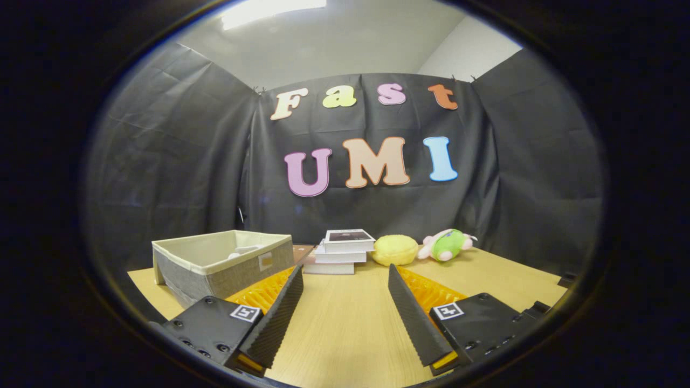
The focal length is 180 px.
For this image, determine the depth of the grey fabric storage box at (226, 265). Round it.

~7 inches.

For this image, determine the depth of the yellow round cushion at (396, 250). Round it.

~21 inches.

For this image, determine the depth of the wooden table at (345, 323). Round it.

~10 inches.

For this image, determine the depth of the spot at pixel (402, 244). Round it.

~22 inches.

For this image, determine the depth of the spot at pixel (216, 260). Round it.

~13 inches.

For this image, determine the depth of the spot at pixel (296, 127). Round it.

~41 inches.

